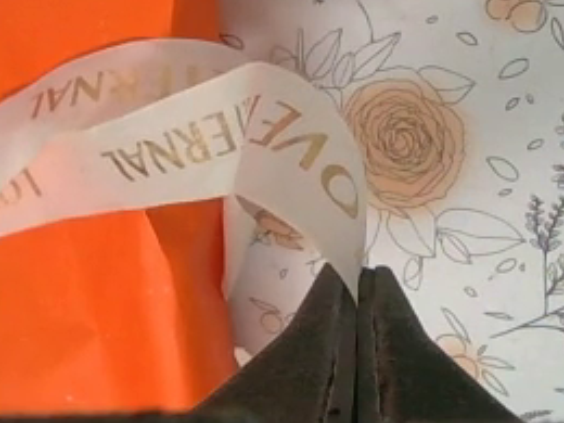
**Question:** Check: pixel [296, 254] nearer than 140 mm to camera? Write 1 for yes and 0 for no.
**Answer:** 0

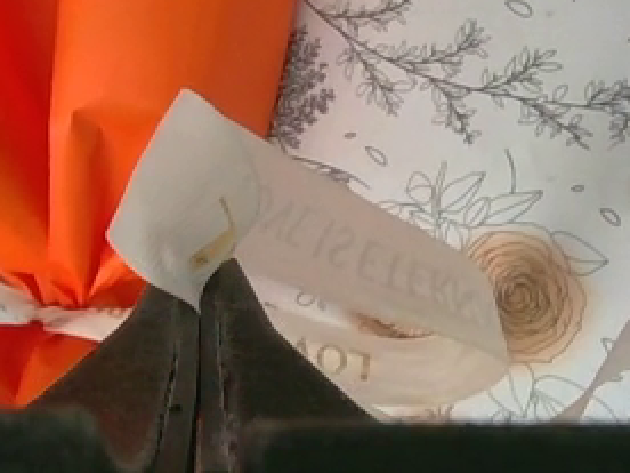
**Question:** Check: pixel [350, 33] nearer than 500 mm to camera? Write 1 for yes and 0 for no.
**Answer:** 1

